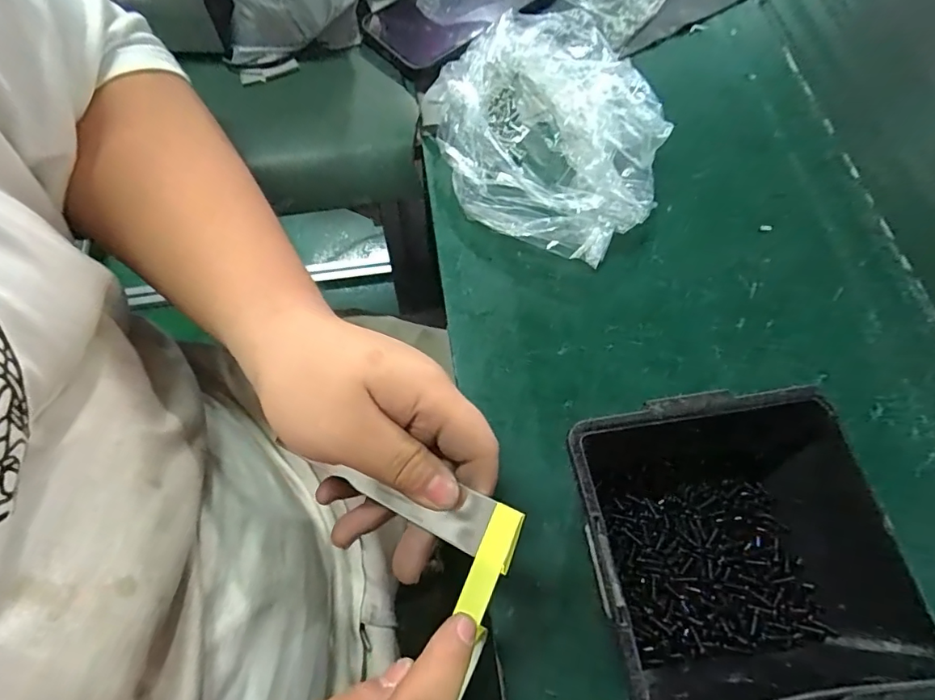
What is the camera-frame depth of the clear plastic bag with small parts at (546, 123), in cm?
33.8
